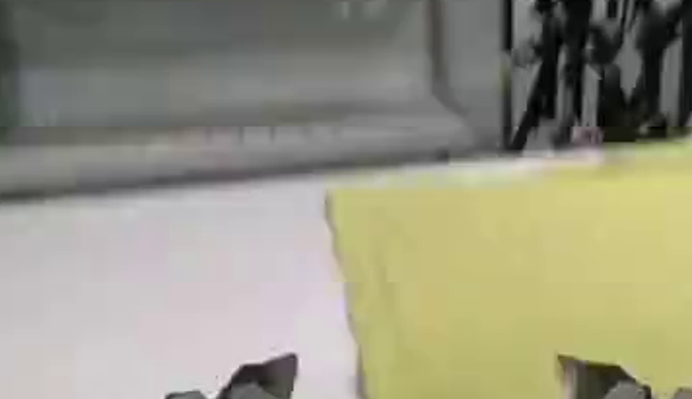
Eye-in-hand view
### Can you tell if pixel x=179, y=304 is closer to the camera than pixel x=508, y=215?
Yep

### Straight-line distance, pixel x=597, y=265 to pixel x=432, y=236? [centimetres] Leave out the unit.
11

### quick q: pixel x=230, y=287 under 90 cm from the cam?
Yep

